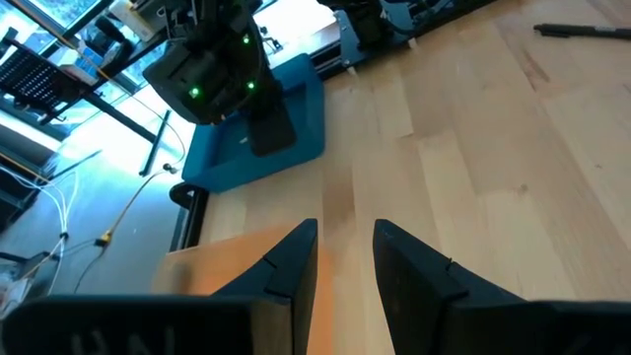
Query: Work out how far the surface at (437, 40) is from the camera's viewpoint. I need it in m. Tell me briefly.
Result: That's 0.49 m.
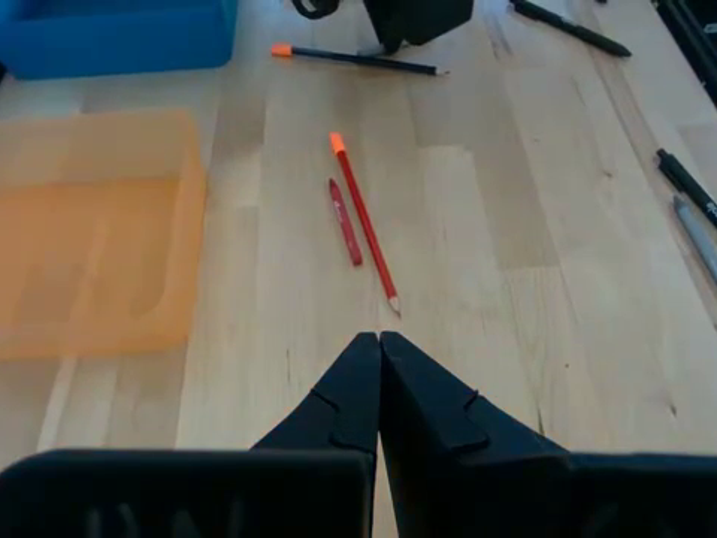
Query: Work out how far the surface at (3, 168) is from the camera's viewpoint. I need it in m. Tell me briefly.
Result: That's 0.41 m.
